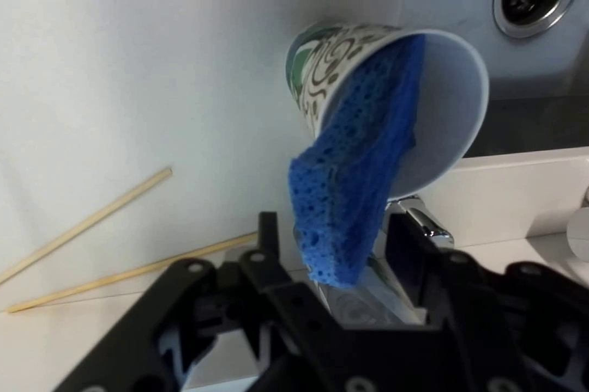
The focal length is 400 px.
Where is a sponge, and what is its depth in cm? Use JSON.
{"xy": [342, 172], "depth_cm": 13.7}
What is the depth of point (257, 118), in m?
0.296
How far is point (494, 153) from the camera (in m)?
0.383
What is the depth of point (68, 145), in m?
0.276
